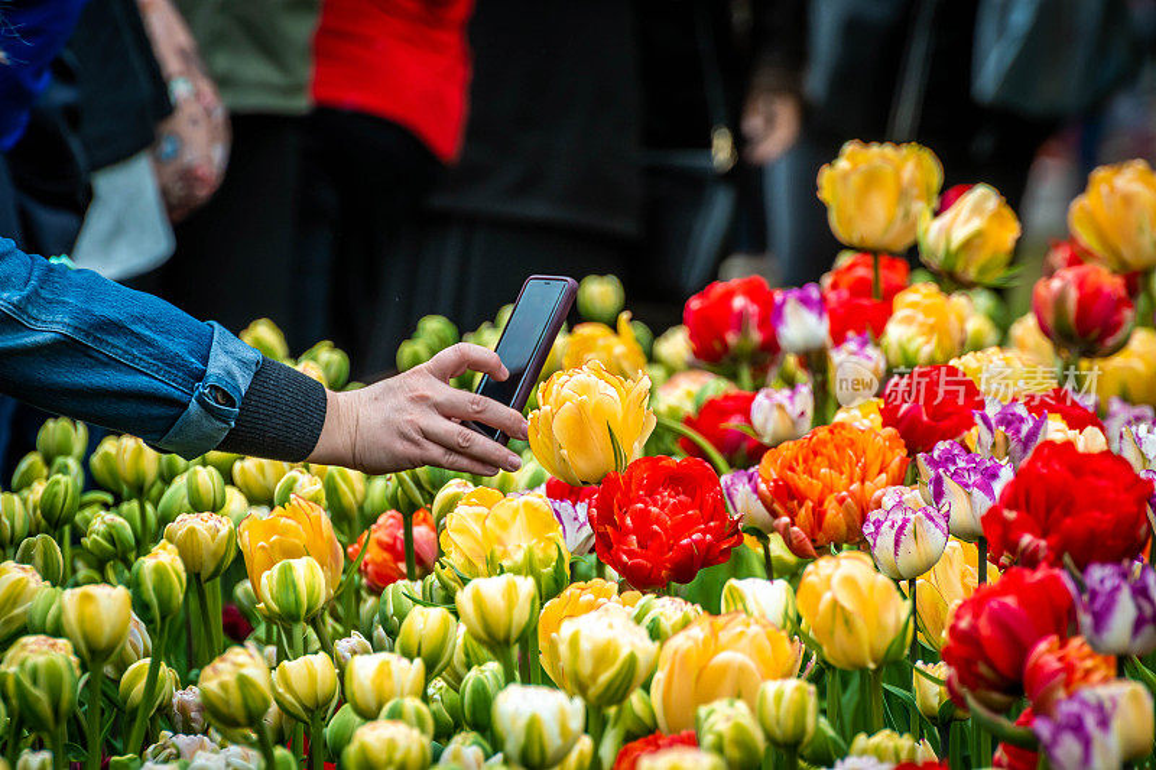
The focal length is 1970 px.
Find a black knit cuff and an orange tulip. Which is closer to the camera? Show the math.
Black knit cuff: pixel (278, 415), depth ~ 146.0 cm
Orange tulip: pixel (828, 483), depth ~ 132.6 cm
Comparison: 132.6 < 146.0
Answer: orange tulip
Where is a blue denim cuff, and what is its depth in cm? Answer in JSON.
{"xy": [214, 396], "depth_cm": 144.2}
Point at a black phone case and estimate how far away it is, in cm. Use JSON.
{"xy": [536, 354], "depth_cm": 152.9}
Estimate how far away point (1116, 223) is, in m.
1.914
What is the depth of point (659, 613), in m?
1.205
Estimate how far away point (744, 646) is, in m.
1.126
